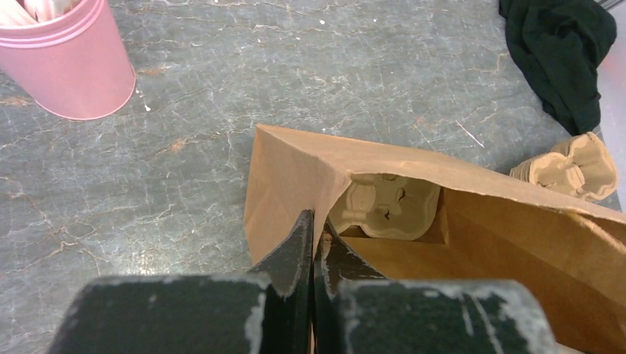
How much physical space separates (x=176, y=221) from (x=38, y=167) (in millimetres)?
148

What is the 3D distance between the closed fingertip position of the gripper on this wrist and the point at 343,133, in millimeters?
327

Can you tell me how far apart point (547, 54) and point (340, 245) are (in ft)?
2.33

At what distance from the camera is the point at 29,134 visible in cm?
33.4

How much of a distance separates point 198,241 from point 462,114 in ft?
1.53

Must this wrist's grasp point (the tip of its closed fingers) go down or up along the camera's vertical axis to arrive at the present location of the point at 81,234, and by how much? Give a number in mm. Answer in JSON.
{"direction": "down", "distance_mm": 40}

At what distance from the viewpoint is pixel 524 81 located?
2.065 ft

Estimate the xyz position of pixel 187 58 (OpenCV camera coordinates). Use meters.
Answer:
(-0.169, -0.154, 0.410)

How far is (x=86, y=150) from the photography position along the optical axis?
0.35 meters

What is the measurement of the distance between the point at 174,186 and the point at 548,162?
537 mm

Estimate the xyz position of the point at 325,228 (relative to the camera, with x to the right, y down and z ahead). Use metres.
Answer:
(0.003, 0.019, 0.120)

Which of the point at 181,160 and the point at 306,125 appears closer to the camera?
the point at 181,160

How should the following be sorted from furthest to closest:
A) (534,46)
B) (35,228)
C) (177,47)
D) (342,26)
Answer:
(534,46)
(342,26)
(177,47)
(35,228)

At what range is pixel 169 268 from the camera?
0.35m

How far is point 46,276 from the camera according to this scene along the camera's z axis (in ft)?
1.02

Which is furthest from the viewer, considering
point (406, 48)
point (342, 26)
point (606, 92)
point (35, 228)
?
point (606, 92)

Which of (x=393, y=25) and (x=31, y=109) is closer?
(x=31, y=109)

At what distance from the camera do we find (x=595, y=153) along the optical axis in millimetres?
543

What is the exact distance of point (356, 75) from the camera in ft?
1.62

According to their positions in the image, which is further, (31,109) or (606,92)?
(606,92)

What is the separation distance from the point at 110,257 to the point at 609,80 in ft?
3.23

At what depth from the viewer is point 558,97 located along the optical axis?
613 mm

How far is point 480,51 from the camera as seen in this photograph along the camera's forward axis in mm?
605

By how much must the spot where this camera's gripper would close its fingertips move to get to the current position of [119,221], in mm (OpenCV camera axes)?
(-213, 29, 195)

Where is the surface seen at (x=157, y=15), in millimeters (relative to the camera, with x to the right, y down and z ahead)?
(-208, -210, 410)

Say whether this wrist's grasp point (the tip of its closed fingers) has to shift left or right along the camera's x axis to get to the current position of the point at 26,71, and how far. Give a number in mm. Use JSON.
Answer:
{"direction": "left", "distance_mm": 239}
